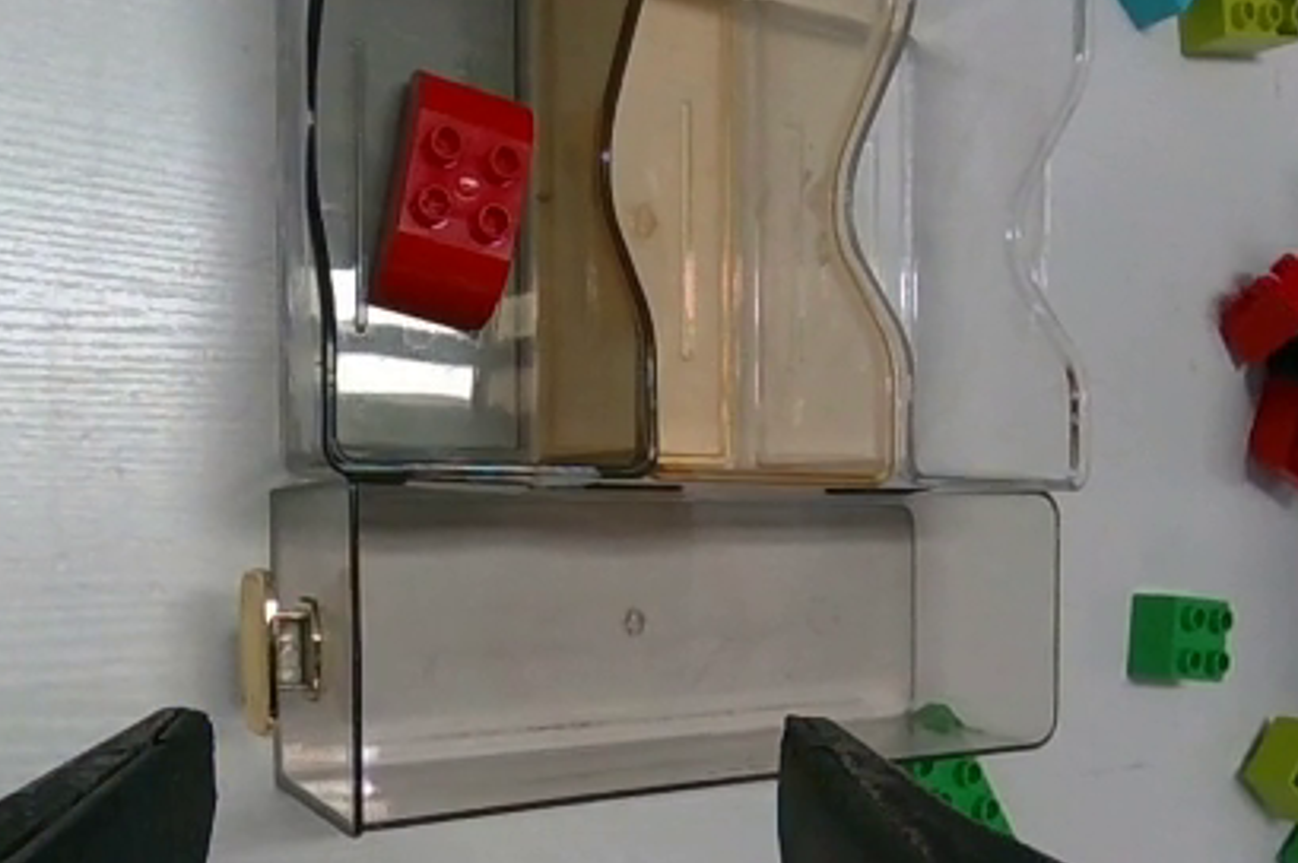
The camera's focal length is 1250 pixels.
Prompt: If your gaze crosses the photo side to side and lands on the small red studded plastic brick near (1274, 306) earlier than the red lego near (464, 163), which edge is it heading toward, left or right?
Response: left

Prompt: From the middle of the image, which direction, right or left, should a sideways sweep go so that it meets the small red studded plastic brick near (1274, 306) on its way to the border?
Response: right

